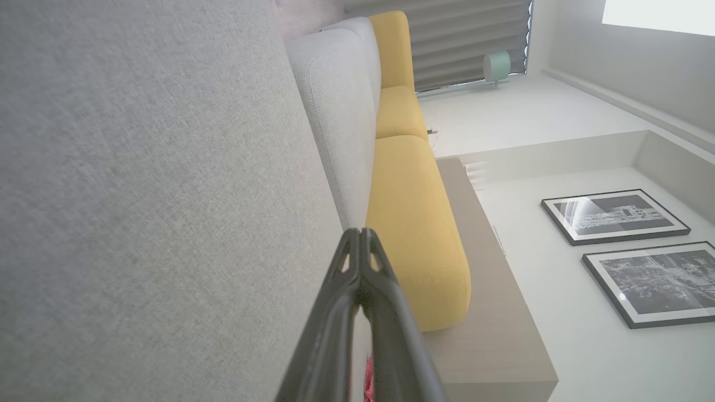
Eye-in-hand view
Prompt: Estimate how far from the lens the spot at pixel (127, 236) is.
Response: 128 millimetres

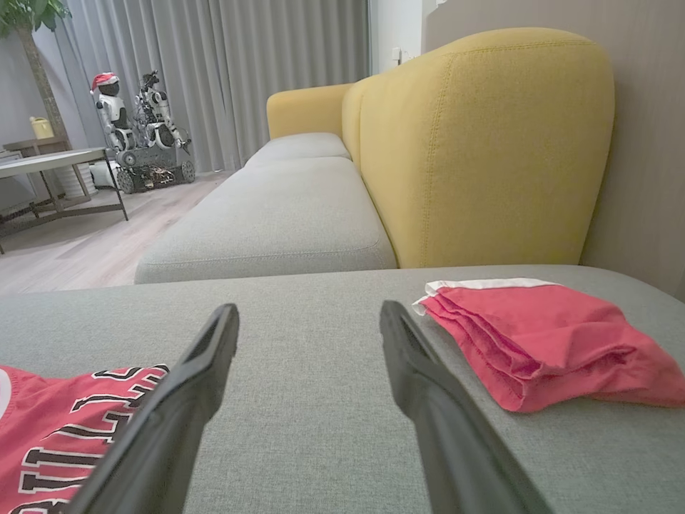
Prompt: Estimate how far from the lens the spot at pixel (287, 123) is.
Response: 2903 millimetres

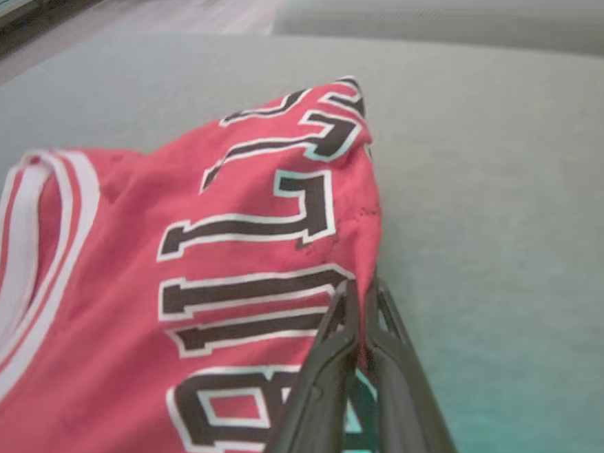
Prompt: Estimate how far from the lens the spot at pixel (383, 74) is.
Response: 273 millimetres

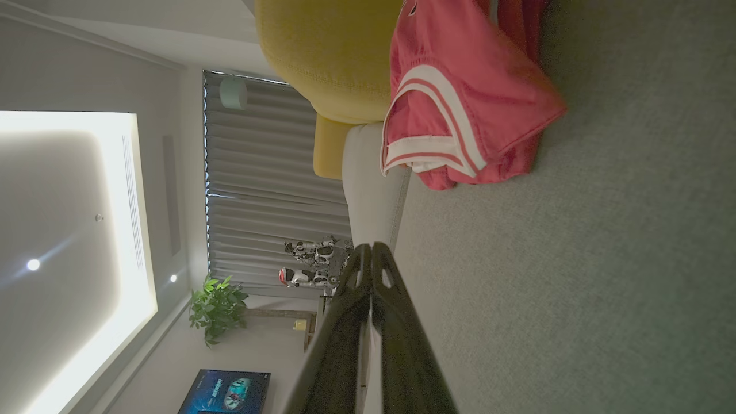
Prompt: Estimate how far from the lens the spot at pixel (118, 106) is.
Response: 2495 millimetres

